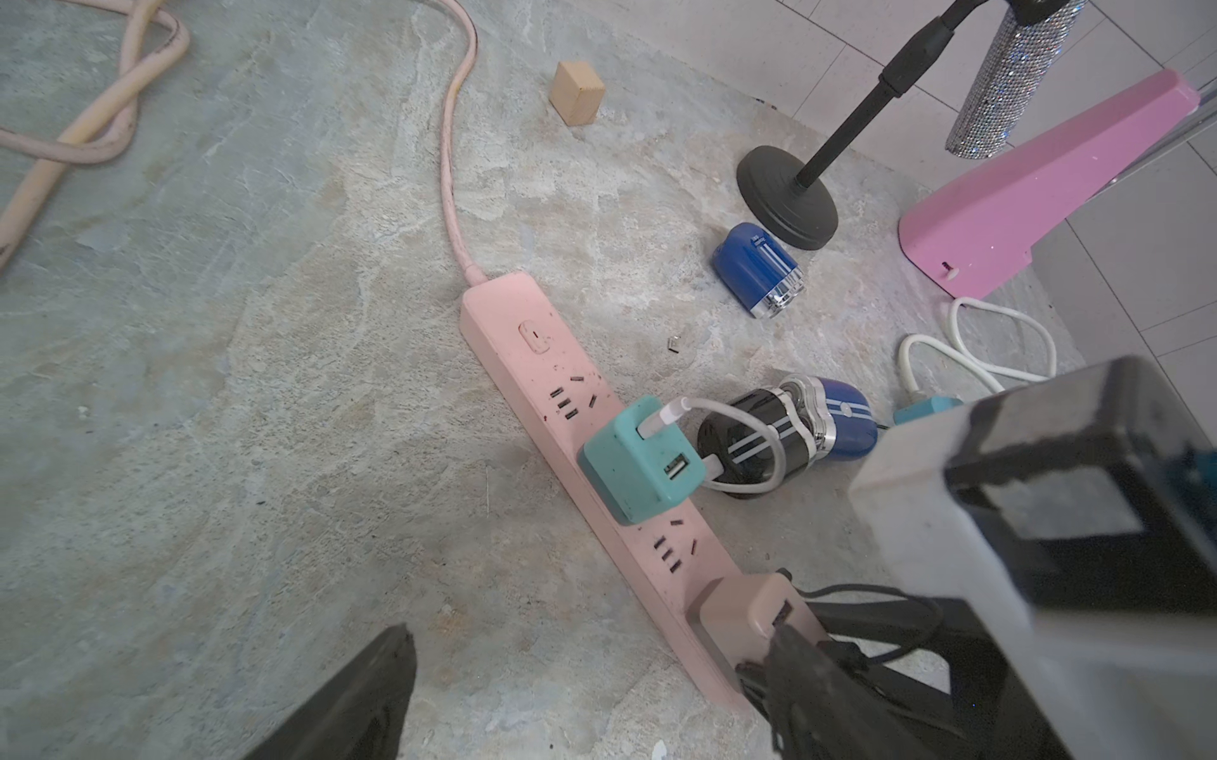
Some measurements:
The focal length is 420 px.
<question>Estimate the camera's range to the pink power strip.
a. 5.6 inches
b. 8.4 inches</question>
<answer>b</answer>
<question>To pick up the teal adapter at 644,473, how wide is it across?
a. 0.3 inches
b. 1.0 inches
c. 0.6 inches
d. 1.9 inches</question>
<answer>d</answer>
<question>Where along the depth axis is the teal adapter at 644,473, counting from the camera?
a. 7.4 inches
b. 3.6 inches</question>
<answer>a</answer>
